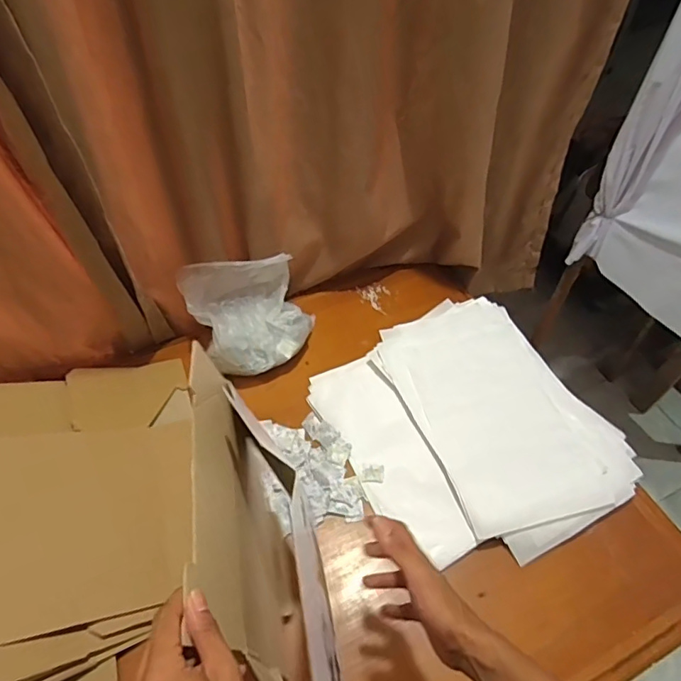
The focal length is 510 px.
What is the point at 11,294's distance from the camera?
2.433 feet

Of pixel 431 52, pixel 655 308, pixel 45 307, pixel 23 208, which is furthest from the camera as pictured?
pixel 655 308

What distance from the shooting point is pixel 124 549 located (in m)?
0.693

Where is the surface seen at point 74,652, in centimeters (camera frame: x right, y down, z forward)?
(-32.4, 38.1, 62.8)

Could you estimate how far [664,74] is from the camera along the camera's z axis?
0.822m

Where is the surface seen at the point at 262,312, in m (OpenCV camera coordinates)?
(-0.141, -0.051, 0.933)

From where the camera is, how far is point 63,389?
0.832 metres

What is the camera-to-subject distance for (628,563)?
73.7cm

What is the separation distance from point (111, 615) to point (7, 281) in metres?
0.473

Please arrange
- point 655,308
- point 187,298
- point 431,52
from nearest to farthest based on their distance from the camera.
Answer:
1. point 431,52
2. point 187,298
3. point 655,308

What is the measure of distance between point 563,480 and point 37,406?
0.801 m

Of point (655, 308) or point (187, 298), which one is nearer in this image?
point (187, 298)

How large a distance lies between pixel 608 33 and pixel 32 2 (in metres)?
0.776

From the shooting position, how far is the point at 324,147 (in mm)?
781

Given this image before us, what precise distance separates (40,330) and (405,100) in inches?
26.73

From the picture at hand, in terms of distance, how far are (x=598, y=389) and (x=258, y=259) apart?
4.736 feet

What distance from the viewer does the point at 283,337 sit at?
90.8cm

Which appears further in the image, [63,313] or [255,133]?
[63,313]

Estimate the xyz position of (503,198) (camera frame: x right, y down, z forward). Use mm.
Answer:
(319, -277, 1010)

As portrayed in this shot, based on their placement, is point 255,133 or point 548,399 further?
point 548,399

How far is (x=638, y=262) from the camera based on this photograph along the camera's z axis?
104.2cm

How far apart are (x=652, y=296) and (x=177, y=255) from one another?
928 mm

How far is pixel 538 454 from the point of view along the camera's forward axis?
801mm
